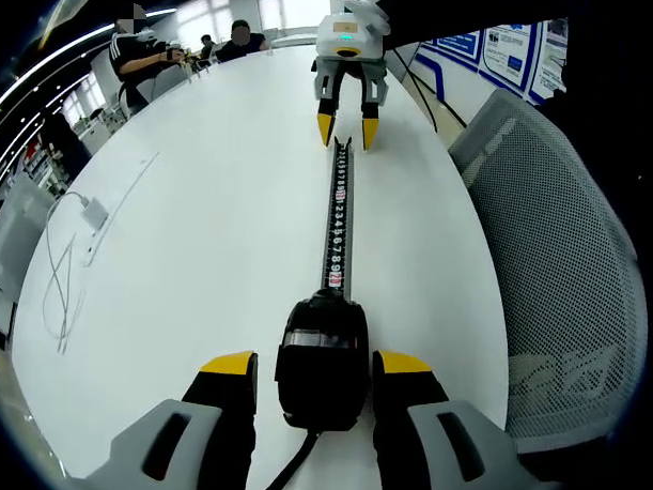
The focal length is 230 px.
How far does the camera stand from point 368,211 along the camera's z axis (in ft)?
0.829

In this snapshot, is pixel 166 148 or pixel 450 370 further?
pixel 166 148

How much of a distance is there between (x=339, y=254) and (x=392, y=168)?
160 mm

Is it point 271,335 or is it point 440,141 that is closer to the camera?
point 271,335

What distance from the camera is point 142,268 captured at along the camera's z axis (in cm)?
21.8

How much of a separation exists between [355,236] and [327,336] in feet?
0.505

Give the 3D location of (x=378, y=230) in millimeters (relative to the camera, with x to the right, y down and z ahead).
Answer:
(56, -16, 239)

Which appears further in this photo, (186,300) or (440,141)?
(440,141)

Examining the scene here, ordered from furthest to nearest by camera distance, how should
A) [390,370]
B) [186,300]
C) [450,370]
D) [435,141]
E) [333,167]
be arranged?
[435,141] → [333,167] → [186,300] → [450,370] → [390,370]

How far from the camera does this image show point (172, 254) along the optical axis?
0.229 m

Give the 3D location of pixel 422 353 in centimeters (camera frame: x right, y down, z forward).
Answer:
(8.5, 9.5, 17.0)

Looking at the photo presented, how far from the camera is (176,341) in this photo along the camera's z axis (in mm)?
172

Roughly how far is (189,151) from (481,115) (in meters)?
0.513

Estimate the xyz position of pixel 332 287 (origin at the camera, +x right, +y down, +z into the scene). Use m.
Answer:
(0.006, 0.038, 0.200)

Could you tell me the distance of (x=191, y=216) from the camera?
0.259 m

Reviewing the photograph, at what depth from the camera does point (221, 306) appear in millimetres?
195

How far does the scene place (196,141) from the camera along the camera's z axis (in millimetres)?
377

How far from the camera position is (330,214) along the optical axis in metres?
0.246

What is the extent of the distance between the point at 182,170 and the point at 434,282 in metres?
0.412

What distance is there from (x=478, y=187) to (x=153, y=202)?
0.513m

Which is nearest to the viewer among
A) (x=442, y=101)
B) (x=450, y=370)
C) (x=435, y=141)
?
(x=450, y=370)

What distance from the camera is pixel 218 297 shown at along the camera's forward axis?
0.199 metres

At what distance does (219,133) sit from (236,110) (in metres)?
0.113
